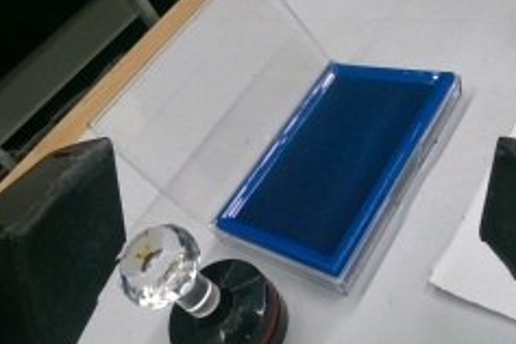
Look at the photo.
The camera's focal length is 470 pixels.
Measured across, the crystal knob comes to 3 cm.
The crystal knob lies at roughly 18 cm from the camera.
